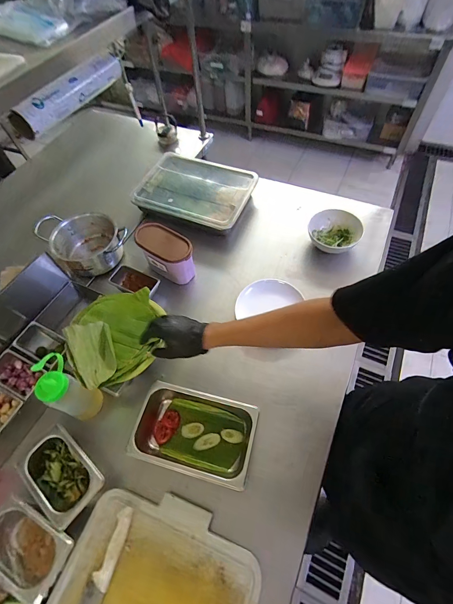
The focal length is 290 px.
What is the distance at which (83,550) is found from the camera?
1.830 feet

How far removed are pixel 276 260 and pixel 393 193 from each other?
78.91 inches

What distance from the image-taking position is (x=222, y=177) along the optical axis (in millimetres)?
1046

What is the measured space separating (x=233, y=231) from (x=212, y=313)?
0.30 metres

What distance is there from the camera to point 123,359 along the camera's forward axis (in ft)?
2.25

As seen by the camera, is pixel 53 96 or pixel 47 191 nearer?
pixel 53 96

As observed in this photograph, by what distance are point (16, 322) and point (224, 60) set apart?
2377 mm

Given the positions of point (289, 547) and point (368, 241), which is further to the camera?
point (368, 241)

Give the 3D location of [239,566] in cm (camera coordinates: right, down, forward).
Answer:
(2.3, 47.9, 53.2)

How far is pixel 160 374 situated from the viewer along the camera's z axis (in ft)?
2.48

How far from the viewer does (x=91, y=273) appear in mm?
902

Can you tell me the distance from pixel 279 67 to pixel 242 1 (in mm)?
497

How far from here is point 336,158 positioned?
2.34 m

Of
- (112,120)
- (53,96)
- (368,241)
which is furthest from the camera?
(112,120)

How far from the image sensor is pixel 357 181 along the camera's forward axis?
236.6 cm

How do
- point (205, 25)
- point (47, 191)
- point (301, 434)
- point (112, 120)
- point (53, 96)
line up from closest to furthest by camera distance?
point (301, 434), point (53, 96), point (112, 120), point (47, 191), point (205, 25)

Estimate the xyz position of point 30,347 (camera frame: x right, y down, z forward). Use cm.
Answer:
(-52.0, 12.1, 78.0)

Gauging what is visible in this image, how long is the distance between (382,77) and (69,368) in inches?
86.30

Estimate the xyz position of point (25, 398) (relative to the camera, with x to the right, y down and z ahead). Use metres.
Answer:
(-0.458, 0.220, 0.671)

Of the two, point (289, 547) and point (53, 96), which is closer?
point (289, 547)

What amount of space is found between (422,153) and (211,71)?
168.3 cm

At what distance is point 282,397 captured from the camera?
0.71 m

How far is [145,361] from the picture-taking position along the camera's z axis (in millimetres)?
679
